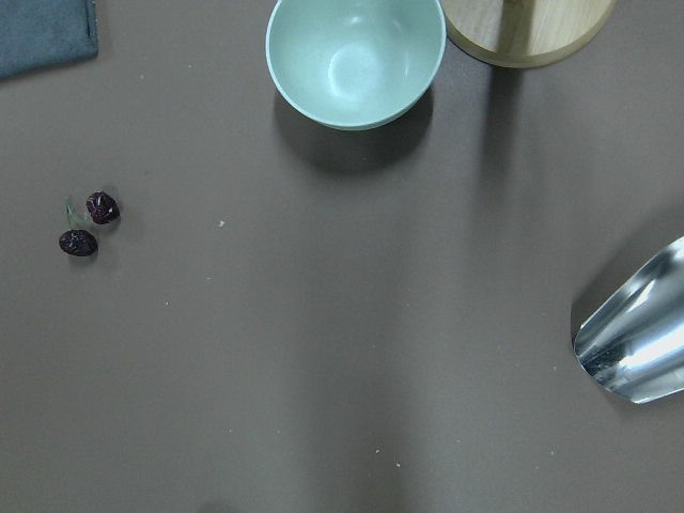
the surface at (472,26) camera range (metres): 0.40
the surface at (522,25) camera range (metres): 0.39
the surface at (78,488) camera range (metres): 0.43
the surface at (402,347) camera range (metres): 0.40
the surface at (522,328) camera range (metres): 0.38
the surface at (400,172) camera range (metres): 0.41
